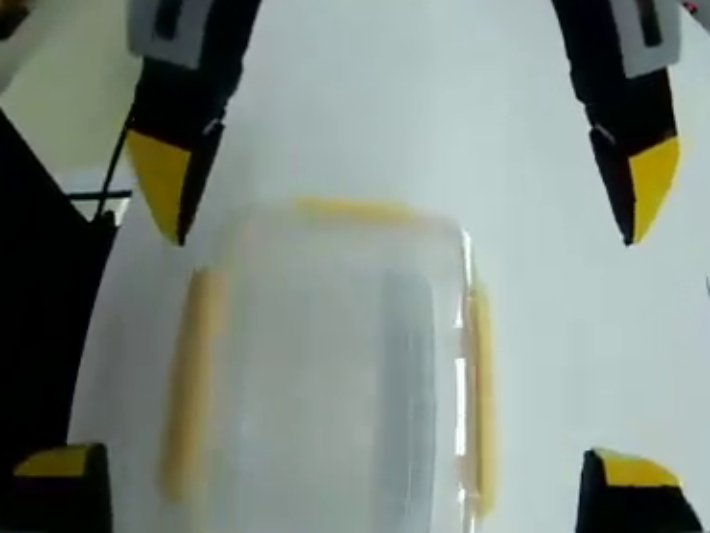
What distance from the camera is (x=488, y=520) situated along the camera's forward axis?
8.48 inches

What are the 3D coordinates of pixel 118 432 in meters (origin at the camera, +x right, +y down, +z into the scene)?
(-0.163, 0.114, 0.227)

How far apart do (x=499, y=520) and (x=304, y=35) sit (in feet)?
1.688

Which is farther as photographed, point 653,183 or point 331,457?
point 331,457

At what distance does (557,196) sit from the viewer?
1.096ft

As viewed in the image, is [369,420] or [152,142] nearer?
[152,142]

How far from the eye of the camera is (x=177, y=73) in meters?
0.089

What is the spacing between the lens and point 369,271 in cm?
29.1

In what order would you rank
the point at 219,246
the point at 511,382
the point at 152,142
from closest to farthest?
1. the point at 152,142
2. the point at 511,382
3. the point at 219,246

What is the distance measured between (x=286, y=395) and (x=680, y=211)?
446mm

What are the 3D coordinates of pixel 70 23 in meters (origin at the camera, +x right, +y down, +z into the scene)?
(-1.741, -1.539, 1.699)

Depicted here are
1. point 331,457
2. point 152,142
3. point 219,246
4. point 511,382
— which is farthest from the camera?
point 219,246

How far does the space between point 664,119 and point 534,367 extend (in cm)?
21.5

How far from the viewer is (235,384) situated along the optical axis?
0.819ft

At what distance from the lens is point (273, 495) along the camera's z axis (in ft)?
0.718

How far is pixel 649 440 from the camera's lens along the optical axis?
23.8cm

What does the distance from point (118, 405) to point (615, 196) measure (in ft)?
1.006

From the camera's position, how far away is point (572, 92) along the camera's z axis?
16.23 inches

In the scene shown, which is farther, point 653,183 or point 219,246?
point 219,246

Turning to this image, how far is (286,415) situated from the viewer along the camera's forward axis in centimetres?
24.3

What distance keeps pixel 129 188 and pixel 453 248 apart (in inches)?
18.63

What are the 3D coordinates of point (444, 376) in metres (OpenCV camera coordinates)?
(0.060, 0.073, 0.259)

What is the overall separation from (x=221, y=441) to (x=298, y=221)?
0.170 m
